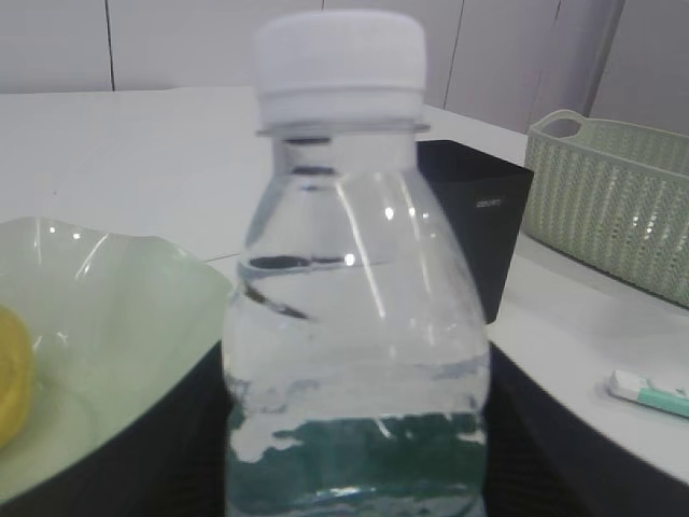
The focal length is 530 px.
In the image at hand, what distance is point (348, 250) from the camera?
94 millimetres

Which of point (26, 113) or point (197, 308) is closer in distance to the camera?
point (197, 308)

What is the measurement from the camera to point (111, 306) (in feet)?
0.89

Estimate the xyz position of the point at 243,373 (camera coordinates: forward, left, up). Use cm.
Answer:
(9.5, 1.8, -2.4)

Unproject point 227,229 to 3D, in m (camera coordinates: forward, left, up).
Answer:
(0.418, 0.093, 0.009)

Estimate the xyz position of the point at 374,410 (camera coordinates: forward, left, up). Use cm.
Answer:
(9.1, -0.5, -2.9)

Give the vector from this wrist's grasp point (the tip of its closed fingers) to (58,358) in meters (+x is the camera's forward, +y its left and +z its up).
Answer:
(0.141, 0.143, -0.026)

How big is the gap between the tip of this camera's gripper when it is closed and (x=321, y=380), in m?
0.03

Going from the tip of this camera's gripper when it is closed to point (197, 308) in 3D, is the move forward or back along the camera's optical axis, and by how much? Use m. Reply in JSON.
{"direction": "forward", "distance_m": 0.127}

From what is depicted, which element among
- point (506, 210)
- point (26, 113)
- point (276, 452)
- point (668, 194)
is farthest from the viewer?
point (26, 113)

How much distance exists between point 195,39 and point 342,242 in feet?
2.90

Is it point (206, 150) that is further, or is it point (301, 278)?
point (206, 150)

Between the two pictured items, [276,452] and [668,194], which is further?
[668,194]

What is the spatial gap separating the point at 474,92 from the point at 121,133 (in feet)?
3.08

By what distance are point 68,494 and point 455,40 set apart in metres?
1.27

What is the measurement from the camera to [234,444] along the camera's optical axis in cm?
9.4

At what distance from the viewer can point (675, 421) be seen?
0.900 ft

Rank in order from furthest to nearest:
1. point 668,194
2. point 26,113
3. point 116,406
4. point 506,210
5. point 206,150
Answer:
point 26,113
point 206,150
point 668,194
point 506,210
point 116,406

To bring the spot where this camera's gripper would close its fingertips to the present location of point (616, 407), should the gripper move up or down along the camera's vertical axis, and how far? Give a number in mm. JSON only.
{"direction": "down", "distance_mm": 56}

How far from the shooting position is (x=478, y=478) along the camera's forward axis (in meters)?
0.09

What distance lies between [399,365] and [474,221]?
208 mm

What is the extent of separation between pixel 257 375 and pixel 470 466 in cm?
4.1

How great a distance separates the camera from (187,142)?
605 mm

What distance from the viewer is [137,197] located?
456mm

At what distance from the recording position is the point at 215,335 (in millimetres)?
230

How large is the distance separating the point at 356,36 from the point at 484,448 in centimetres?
7.6

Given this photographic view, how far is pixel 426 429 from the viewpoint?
3.60 inches
